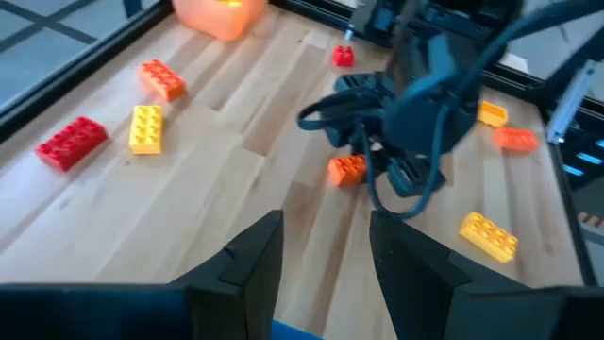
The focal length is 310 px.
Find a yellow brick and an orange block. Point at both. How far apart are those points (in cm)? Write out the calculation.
Yellow brick: at (492, 239), depth: about 38.1 cm
Orange block: at (160, 76), depth: about 42.1 cm
Gap across the image: about 48.5 cm
Depth gap = 42.1 - 38.1 = 4.0 cm
Distance = sqrt(gap across the image^2 + depth gap^2) = sqrt(48.5^2 + 4.0^2) = 48.7 cm
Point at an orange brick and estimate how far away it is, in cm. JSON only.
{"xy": [512, 138], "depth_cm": 50.8}
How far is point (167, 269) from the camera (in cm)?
30.1
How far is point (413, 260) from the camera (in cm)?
7.3
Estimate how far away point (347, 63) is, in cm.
55.8
